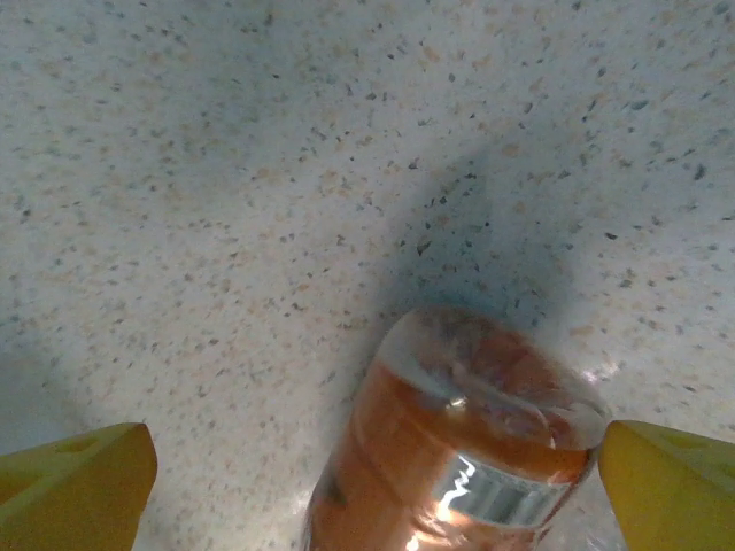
Q: how far away is the spot at pixel x=238, y=340 from the camera in this shot
(in cm) No need to be exact. Tell me briefly.
A: Close to 16cm.
Q: Now find how far the spot at pixel x=151, y=327 is from the amber bottle at pixel x=459, y=459. (in cm) No need to be exact. Tell me briefly.
A: approx 12cm
Q: distance from camera to the amber bottle at pixel x=459, y=459, in cm? No need to be exact. Tell me briefly.
A: About 9cm from the camera.
